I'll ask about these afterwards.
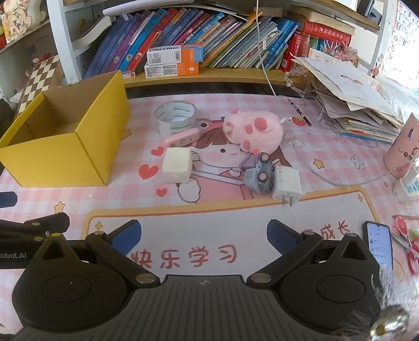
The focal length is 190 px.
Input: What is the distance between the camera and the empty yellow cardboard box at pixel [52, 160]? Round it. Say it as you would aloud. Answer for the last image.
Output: twenty-four centimetres
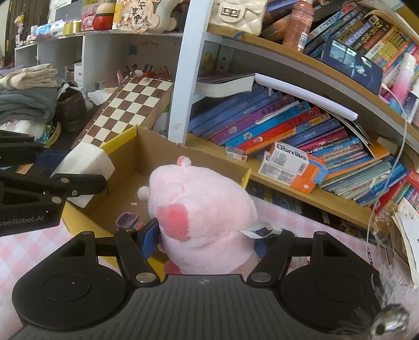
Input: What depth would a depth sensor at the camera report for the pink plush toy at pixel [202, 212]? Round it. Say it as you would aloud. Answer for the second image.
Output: nine centimetres
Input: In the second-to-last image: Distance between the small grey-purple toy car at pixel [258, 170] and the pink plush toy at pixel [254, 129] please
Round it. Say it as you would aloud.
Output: eight centimetres
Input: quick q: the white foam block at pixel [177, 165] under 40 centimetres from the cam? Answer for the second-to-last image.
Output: yes
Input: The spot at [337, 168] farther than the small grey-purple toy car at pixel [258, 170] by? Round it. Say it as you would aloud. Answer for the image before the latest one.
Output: six centimetres
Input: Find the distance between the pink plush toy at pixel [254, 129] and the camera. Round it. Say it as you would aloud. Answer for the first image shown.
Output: thirty-one centimetres
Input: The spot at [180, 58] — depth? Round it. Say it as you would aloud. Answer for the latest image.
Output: thirty-four centimetres
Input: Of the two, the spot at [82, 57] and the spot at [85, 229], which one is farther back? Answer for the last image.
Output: the spot at [82, 57]
